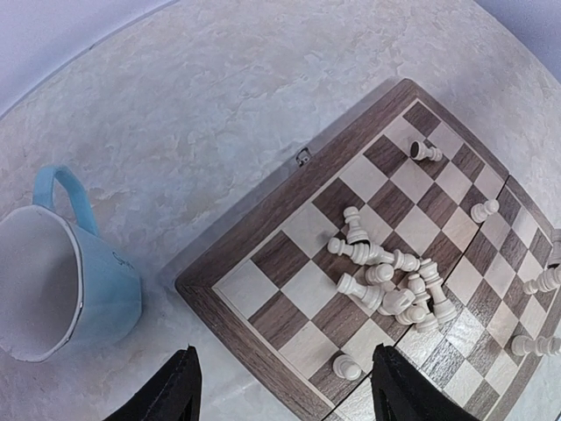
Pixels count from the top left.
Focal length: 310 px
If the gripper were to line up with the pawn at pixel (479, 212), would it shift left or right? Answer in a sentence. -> In the photo, the pawn at pixel (479, 212) is found to the right of the gripper.
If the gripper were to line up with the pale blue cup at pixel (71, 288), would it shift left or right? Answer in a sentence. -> In the photo, the pale blue cup at pixel (71, 288) is found to the left of the gripper.
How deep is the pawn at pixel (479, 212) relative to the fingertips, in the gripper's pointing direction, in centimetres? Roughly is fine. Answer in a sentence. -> The fingertips would draw even with the pawn at pixel (479, 212) after a forward move of 14 centimetres.
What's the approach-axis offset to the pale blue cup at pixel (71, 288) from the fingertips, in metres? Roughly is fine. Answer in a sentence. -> The gripper's remaining advance to be level with the pale blue cup at pixel (71, 288) is 0.09 metres.
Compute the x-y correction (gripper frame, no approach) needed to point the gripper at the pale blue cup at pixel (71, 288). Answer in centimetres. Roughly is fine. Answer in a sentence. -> Aligning the claw with the pale blue cup at pixel (71, 288) in gripper coordinates takes 16 centimetres to the left and 5 centimetres down.
